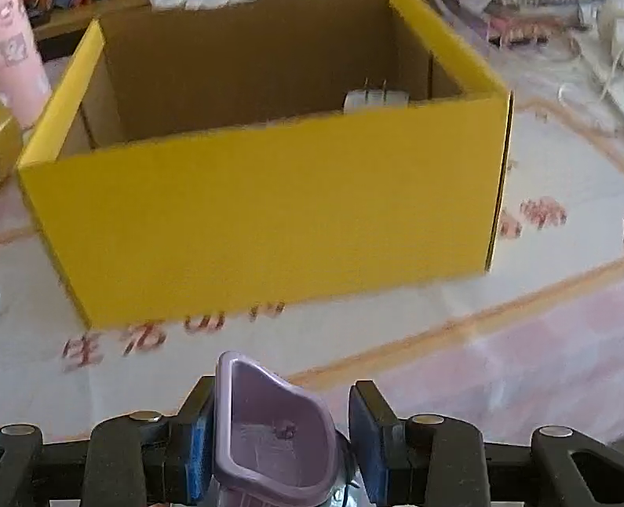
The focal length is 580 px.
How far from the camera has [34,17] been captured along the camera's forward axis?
67.5 centimetres

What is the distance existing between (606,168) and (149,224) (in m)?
0.341

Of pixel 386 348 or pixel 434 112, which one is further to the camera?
pixel 386 348

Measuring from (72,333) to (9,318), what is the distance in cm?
5.2

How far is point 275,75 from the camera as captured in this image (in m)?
0.459

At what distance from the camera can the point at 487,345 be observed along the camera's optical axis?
30.4 centimetres

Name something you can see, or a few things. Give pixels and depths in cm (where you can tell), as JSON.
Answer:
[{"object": "purple plastic toy", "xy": [272, 450]}, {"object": "white charger plug", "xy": [374, 98]}, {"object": "open yellow cardboard box", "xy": [272, 203], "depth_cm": 28.6}]

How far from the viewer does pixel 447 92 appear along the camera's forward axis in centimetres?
34.6

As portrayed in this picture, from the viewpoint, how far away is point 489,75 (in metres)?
0.277

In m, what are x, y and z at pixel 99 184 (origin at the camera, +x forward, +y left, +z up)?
(0.263, 0.100, 0.033)

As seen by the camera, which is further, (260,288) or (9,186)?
(9,186)

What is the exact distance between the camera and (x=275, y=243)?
30.3 cm

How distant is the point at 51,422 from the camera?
0.283 meters

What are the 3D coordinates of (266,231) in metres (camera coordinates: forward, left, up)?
(0.297, 0.023, 0.011)

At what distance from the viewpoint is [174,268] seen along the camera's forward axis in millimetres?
304

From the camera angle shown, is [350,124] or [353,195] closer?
[350,124]

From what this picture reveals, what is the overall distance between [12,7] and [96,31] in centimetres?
15.5

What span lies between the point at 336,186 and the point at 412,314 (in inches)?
3.55
